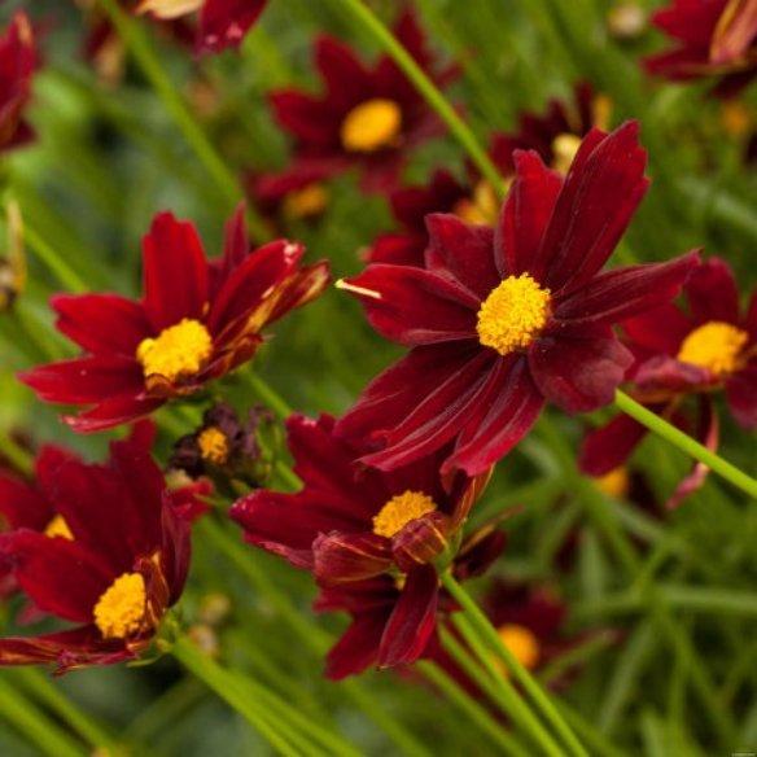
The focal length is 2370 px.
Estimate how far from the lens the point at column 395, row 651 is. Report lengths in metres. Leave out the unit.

0.257

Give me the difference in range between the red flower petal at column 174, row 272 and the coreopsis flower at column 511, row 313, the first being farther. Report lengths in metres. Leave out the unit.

0.041

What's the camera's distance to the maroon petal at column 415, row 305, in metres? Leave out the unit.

0.263

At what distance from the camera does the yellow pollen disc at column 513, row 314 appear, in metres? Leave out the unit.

0.261

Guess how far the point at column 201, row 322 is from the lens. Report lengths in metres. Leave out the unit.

0.301

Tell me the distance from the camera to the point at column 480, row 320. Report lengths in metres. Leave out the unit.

0.262

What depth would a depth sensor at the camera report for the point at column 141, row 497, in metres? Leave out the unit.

0.284

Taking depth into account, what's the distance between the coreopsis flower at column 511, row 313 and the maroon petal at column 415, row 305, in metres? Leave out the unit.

0.011

